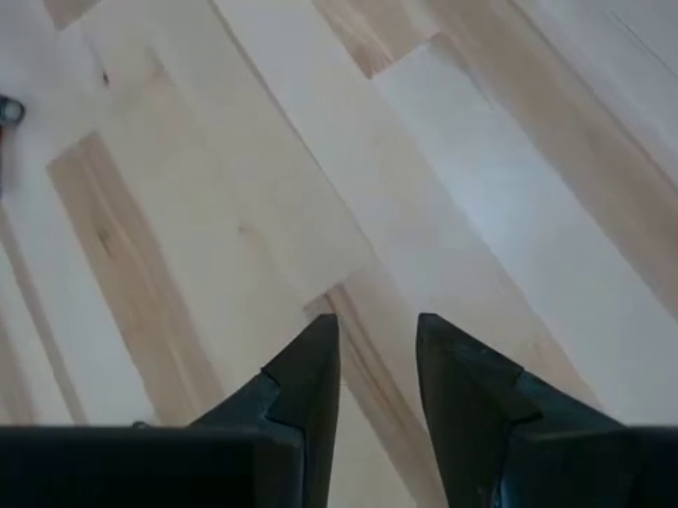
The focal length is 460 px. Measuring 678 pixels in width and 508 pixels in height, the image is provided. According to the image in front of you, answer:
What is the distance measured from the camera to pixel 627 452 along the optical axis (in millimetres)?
39

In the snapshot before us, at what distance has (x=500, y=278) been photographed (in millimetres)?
204

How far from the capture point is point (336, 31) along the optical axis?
9.53 inches

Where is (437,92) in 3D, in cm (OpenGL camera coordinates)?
(4.7, 7.8, -22.5)

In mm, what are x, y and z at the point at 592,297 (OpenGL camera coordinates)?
(107, -18, -196)

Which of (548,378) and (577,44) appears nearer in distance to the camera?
(548,378)

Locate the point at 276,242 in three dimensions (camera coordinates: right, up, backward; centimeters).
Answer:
(-3.1, 0.6, -22.7)

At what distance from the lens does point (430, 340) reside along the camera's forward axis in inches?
3.60

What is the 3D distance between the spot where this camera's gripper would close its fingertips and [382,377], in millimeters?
104

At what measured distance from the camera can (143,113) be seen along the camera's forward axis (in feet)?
0.84

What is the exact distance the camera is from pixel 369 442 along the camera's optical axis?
0.20 metres

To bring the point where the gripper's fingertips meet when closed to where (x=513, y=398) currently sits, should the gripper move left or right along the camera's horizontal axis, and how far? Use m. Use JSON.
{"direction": "right", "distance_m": 0.016}

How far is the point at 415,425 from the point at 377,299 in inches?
2.25

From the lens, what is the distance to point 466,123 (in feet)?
0.72

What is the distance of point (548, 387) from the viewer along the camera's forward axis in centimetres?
7.0

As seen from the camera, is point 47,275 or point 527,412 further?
point 47,275

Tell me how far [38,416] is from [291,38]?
0.788 feet

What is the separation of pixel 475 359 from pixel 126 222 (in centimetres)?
21.8

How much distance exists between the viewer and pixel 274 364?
0.258 ft

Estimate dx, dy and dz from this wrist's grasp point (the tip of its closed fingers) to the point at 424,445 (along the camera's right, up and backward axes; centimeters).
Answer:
(2.8, -6.2, -8.8)

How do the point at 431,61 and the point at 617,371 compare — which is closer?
the point at 617,371

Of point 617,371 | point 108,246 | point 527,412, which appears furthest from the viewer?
point 108,246

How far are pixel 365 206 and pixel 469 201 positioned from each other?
48 mm

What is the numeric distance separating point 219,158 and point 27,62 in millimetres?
151

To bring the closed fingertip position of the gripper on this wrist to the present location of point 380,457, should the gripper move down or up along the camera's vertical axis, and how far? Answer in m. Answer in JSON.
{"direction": "down", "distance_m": 0.069}

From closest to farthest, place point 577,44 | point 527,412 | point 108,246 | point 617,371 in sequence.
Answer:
point 527,412, point 617,371, point 577,44, point 108,246

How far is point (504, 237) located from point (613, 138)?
6.5 cm
